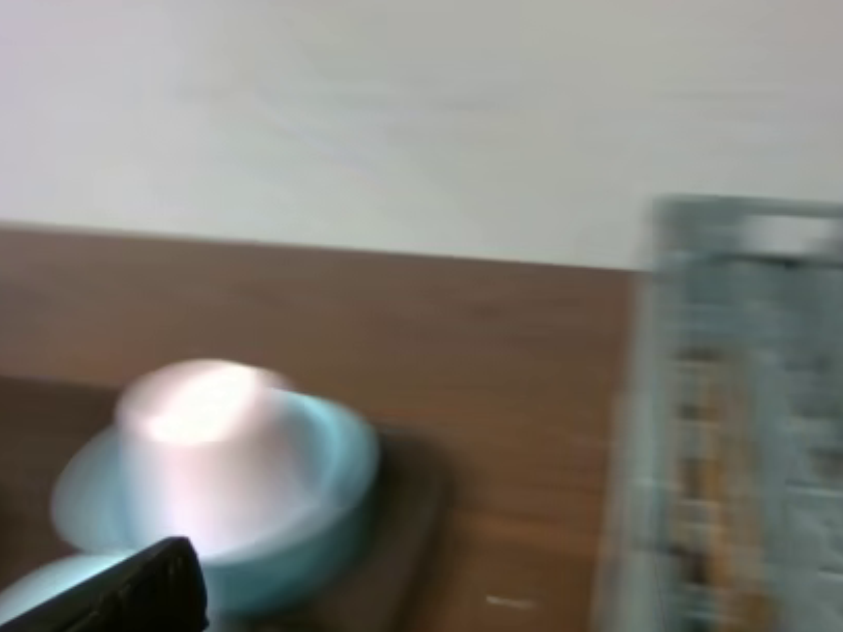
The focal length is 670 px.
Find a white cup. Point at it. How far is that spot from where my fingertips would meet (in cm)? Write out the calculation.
Where the fingertips would meet: pixel (512, 594), depth ≈ 9.5 cm
White cup: pixel (218, 487), depth ≈ 26.3 cm
Ahead = object depth − fingertip depth = 26.3 − 9.5 = 16.8 cm
Right of the fingertips ≈ -11.6 cm
Down from the fingertips ≈ 2.0 cm
Straight-line distance = √(ahead² + right² + down²) = √(16.8² + (-11.6)² + 2.0²) = 20.5 cm
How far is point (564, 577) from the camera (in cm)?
31.0
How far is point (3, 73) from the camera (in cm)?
64.6
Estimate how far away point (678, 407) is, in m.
0.40
